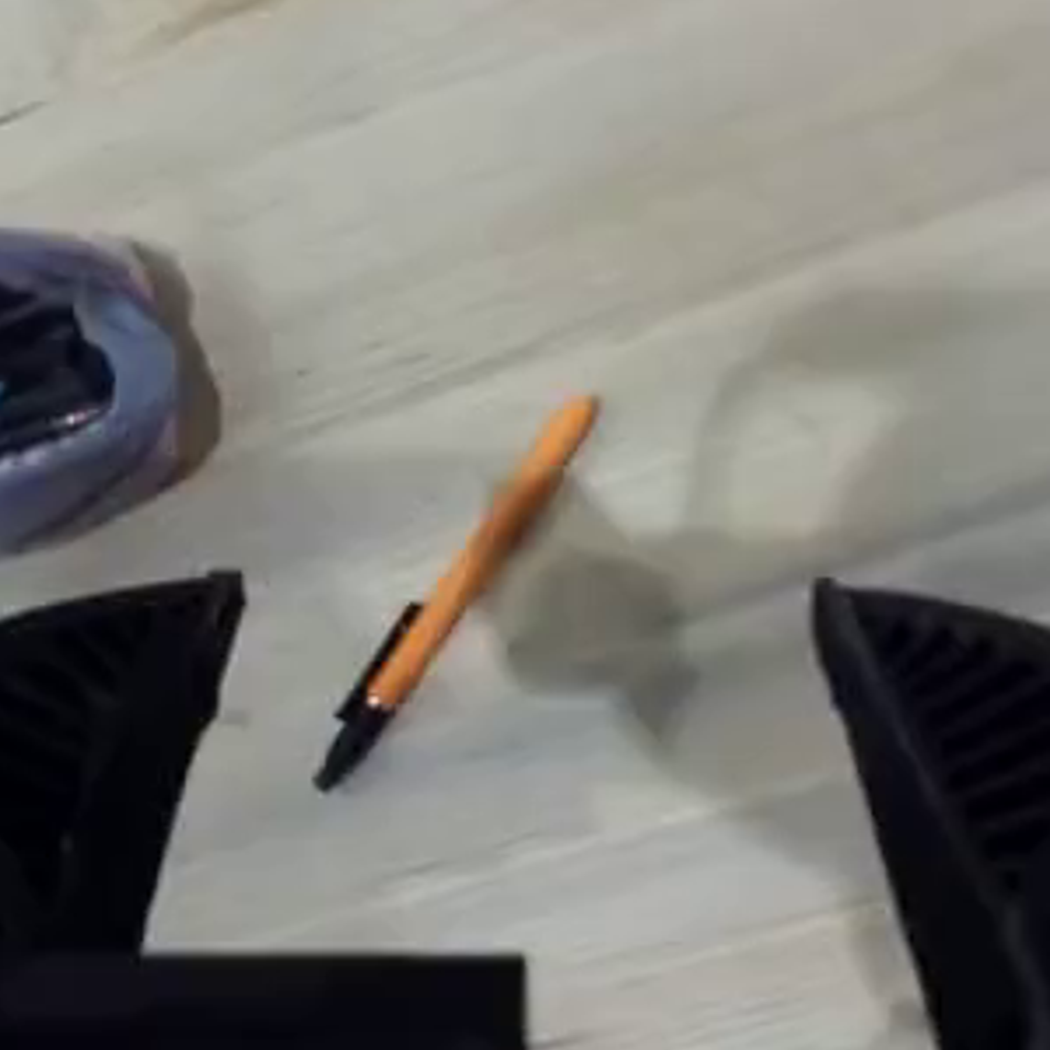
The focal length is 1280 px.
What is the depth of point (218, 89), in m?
0.415
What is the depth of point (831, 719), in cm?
38.2
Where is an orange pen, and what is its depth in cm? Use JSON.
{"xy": [428, 624], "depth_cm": 39.5}
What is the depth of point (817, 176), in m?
0.381
